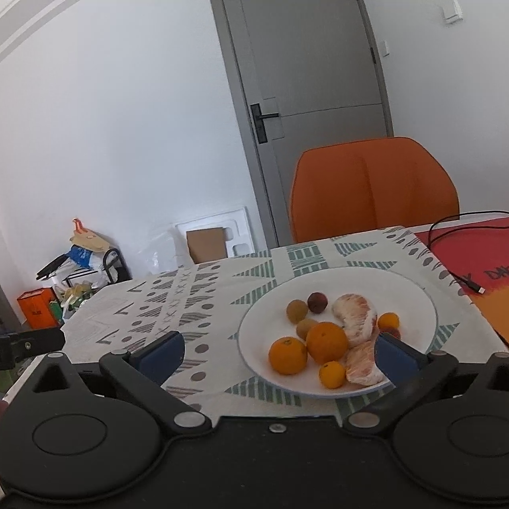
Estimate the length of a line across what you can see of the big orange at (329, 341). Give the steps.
True size ≈ 4.0 cm
Edge pixels: (306, 347), (346, 337)
Apparent size = √((346 - 306)² + (347 - 337)²) = 41 px
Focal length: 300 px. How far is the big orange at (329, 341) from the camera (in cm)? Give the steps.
Depth = focal length · true size / apparent size = 300 · 4.0 / 41 = 29.3 cm
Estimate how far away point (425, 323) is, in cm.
26.2
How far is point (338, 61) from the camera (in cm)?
139.3
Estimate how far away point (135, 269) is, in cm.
190.4
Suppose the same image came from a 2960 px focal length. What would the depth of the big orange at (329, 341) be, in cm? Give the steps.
Depth = focal length · true size / apparent size = 2960 · 4.0 / 41 = 288.8 cm
